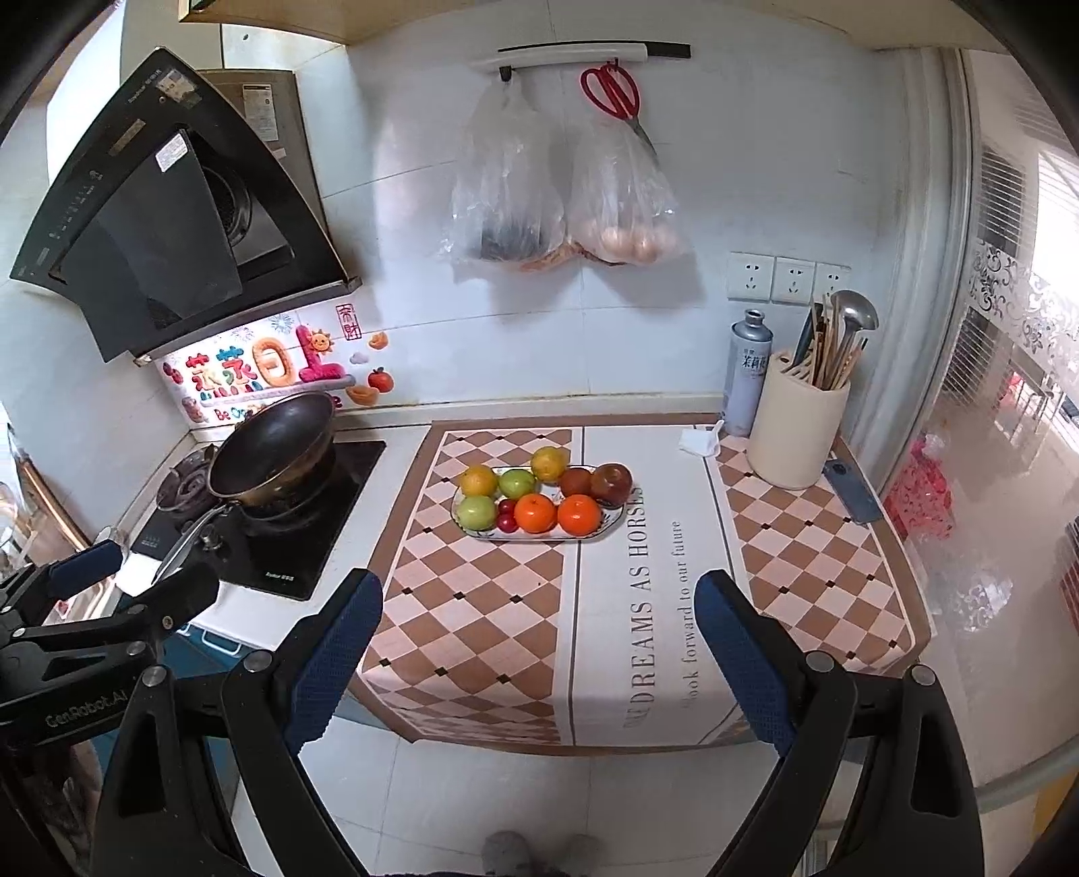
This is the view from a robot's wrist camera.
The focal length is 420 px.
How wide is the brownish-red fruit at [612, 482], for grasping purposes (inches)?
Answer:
2.5 inches.
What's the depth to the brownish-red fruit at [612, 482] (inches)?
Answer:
23.7 inches.
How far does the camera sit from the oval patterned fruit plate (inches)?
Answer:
24.9 inches.
